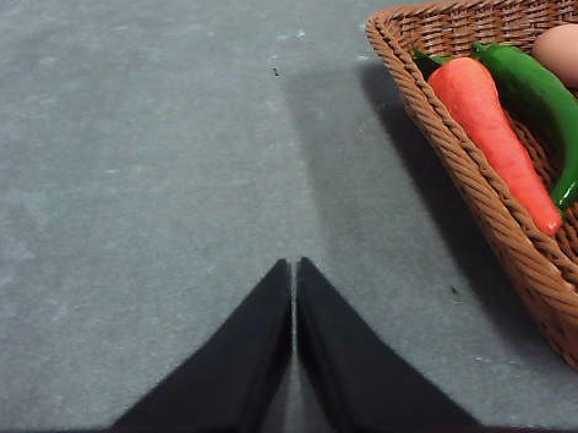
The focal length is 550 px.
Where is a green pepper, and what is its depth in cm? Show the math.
Position in the image: (534, 93)
Edges: (526, 123), (575, 96)
Apparent span = sqrt((575 - 526)**2 + (123 - 96)**2) = 56 px
Actual span ~ 3.4 cm
Depth = focal length * actual span / apparent span = 550 * 3.4 / 56 = 33.4 cm
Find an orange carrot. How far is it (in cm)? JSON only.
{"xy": [463, 83], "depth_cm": 33.8}
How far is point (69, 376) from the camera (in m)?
0.24
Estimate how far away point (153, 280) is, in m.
0.29
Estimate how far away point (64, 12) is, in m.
0.65
